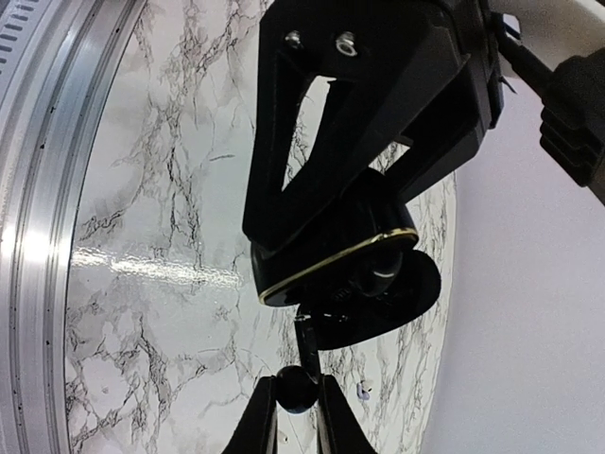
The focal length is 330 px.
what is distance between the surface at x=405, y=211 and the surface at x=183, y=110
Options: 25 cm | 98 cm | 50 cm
25 cm
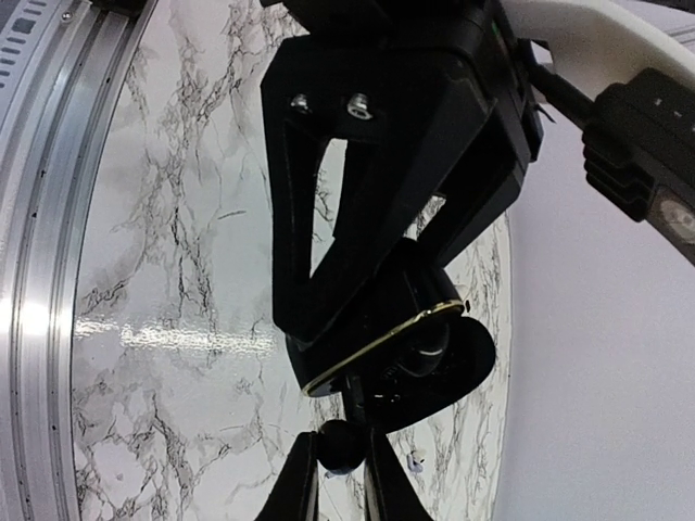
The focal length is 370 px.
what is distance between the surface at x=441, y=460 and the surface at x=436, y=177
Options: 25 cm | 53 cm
53 cm
